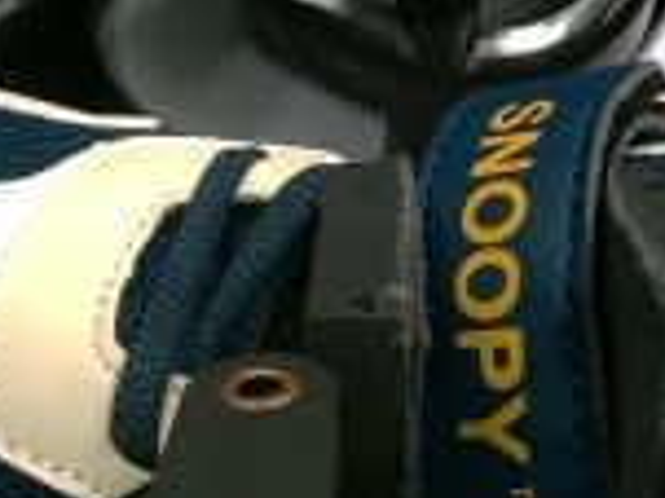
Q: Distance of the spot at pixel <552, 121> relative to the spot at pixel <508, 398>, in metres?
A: 0.040
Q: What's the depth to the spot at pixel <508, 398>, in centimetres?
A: 8.9
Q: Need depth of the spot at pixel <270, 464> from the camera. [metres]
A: 0.066
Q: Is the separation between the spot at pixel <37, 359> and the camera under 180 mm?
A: Yes
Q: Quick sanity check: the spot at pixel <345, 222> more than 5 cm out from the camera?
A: Yes
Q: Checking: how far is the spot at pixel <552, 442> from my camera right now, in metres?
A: 0.087
